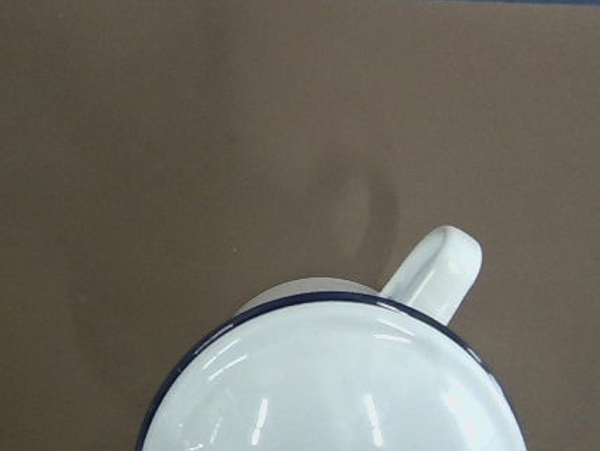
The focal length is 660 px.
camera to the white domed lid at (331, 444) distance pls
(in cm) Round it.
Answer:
16 cm
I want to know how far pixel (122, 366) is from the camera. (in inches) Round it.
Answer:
11 in
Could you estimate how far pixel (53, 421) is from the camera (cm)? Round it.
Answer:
28 cm
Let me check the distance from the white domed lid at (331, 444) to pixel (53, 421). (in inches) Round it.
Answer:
7 in
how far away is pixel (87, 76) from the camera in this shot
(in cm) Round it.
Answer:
28 cm
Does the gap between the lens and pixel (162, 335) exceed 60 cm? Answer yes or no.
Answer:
No
